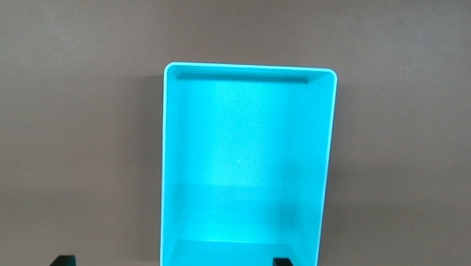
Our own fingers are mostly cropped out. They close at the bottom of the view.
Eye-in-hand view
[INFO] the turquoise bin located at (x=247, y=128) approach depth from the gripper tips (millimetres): 409
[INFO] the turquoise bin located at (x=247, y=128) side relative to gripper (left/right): right
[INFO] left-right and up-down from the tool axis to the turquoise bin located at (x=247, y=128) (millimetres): 97 to the right; 36 up
